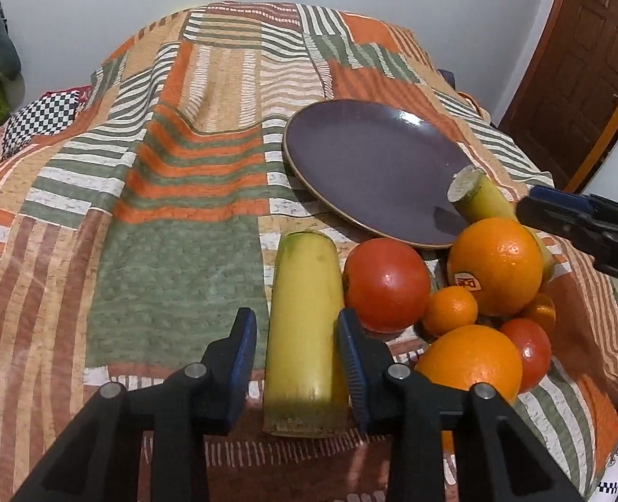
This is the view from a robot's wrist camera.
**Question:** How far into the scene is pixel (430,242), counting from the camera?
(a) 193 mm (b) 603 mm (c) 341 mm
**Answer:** (a) 193 mm

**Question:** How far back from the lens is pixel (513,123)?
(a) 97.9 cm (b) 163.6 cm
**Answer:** (b) 163.6 cm

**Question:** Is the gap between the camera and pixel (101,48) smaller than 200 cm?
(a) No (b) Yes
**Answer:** (b) Yes

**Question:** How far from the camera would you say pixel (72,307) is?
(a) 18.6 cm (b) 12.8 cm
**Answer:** (b) 12.8 cm

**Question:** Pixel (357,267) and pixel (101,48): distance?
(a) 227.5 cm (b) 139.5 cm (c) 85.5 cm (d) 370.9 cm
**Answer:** (b) 139.5 cm

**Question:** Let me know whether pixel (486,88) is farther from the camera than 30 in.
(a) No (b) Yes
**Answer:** (b) Yes

